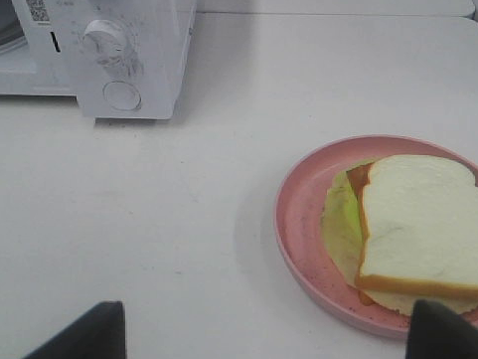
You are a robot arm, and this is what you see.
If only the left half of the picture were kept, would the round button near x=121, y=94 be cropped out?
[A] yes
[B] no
B
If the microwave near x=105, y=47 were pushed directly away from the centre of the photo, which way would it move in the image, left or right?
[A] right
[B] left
B
